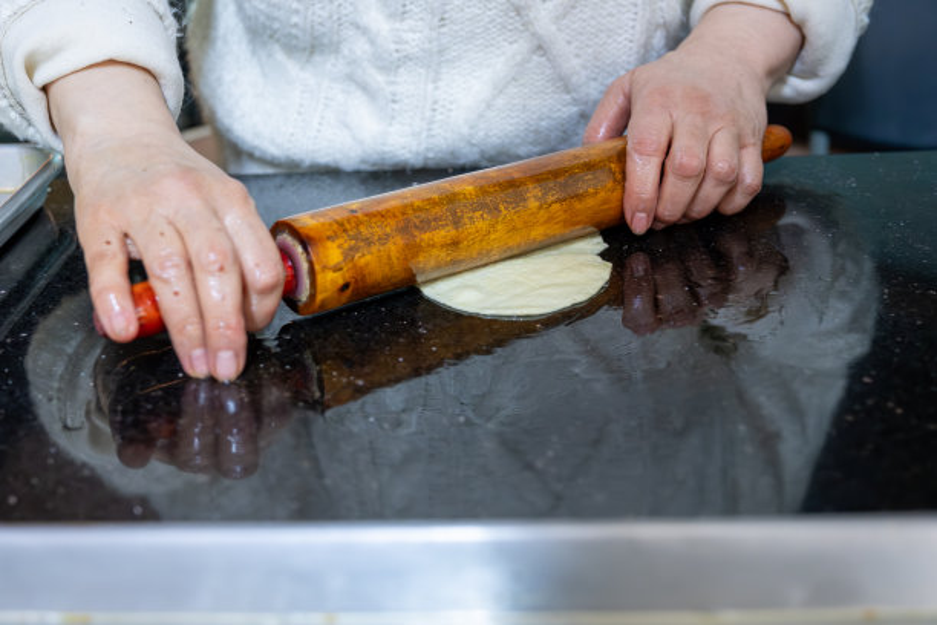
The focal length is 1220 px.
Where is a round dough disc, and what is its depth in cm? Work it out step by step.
Location: (527, 282)
Edge pixels: (426, 296), (610, 265)
Size in pixels = √((610 − 426)² + (296 − 265)²) = 187 px
True size ≈ 10.0 cm
Depth = focal length × true size ÷ size in pixels = 1220 × 10.0 ÷ 187 = 65.2 cm
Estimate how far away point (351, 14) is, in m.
0.77
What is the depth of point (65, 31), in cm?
64.5
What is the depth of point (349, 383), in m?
0.56
